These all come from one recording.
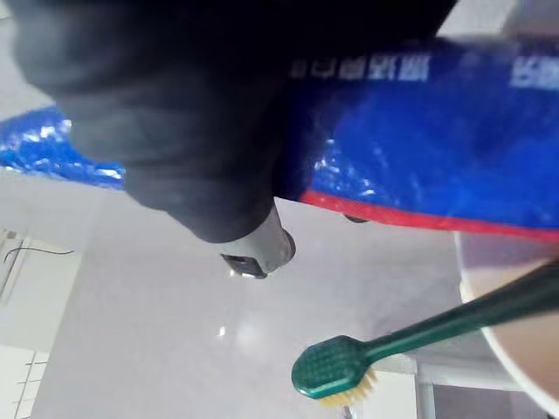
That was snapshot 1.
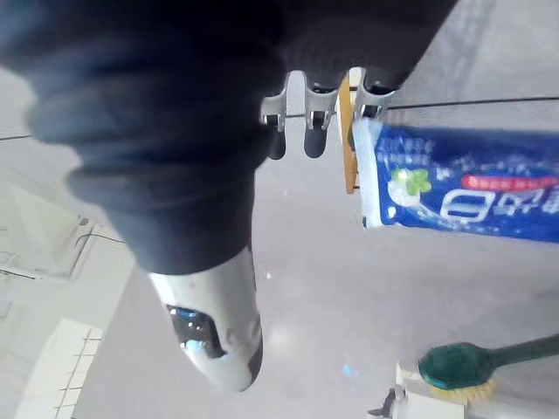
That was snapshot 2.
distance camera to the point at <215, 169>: 52 mm
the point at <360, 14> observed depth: 64 mm
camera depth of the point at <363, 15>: 64 mm
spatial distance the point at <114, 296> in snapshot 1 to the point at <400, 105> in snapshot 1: 1484 mm
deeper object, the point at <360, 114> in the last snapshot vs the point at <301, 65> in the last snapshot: The point at <360, 114> in the last snapshot
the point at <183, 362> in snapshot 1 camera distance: 1132 mm
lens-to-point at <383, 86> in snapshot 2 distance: 128 mm
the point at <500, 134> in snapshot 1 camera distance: 62 mm
